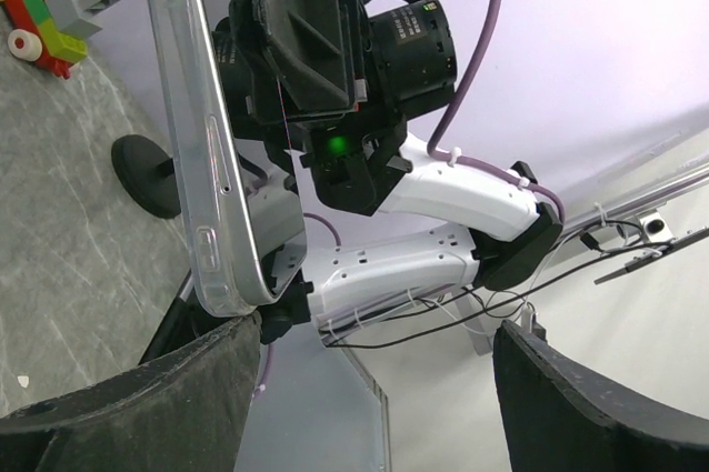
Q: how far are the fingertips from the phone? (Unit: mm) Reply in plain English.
Something like 51 mm.
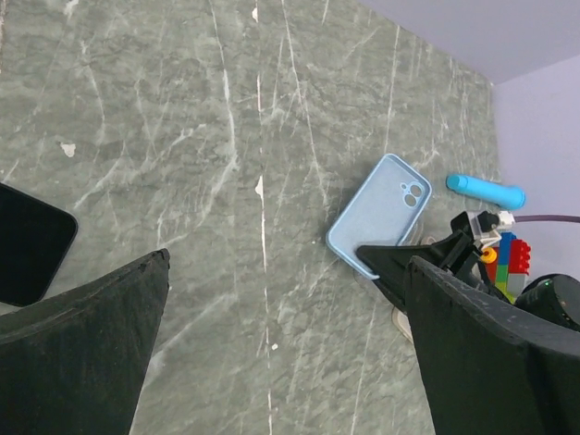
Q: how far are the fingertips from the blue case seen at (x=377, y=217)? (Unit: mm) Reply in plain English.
Something like 359 mm.
